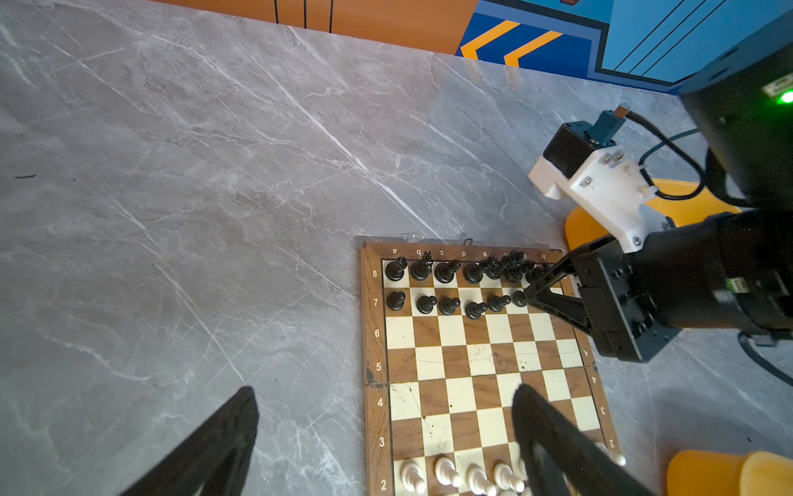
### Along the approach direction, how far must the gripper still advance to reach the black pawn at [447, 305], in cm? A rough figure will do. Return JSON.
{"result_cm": 14}

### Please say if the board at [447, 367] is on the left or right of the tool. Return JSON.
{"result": "right"}

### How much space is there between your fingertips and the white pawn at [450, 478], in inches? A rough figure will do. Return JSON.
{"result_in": 6}

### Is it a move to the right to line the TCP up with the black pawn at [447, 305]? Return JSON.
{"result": true}

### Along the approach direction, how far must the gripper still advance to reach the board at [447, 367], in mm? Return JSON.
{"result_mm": 113}

